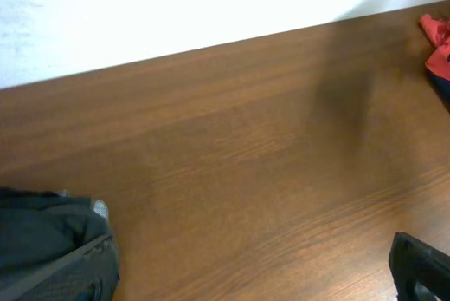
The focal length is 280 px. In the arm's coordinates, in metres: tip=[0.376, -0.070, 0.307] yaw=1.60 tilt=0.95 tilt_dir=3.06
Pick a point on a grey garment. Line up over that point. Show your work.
Grey garment: at (38, 248)
Spot straight below the gripper: (218, 285)
Gap right in the picture: about -0.174 m
Gap up in the picture: about 0.024 m
Picture right, in the arm's axes = (cos(yaw), sin(yaw)) = (cos(1.60), sin(1.60)) = (-0.029, 1.000)
Picture up, in the arm's axes = (-sin(yaw), cos(yaw)) = (-1.000, -0.029)
Move = gap right * picture right + gap up * picture up = -0.174 * (-0.029, 1.000) + 0.024 * (-1.000, -0.029) = (-0.019, -0.175) m
Target = tip + move = (0.376, -0.070) + (-0.019, -0.175) = (0.357, -0.245) m
Length of the move = sqrt((-0.019)^2 + (-0.175)^2) = 0.176 m
Lined up before the move (within 0.02 m)? 0.176 >= 0.02, so no
